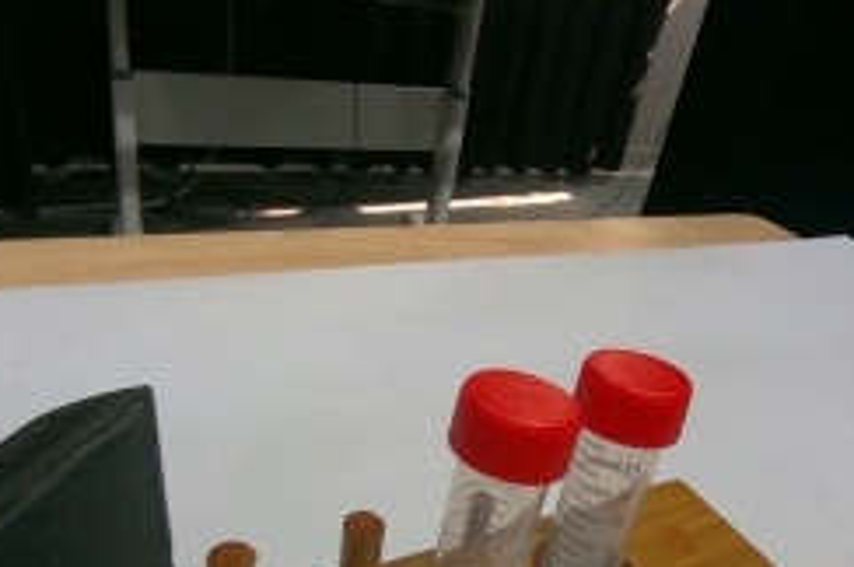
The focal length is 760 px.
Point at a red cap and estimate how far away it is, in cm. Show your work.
Location: (512, 428)
Opposite edges: (455, 407), (571, 446)
Size in the image = sqrt((571 - 455)^2 + (446 - 407)^2) = 122 px
Actual size: about 1.9 cm
Distance = focal length * actual size / size in the image = 760 * 1.9 / 122 = 11.8 cm
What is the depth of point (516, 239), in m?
0.582
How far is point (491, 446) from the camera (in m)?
0.119
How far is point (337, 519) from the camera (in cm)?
27.7
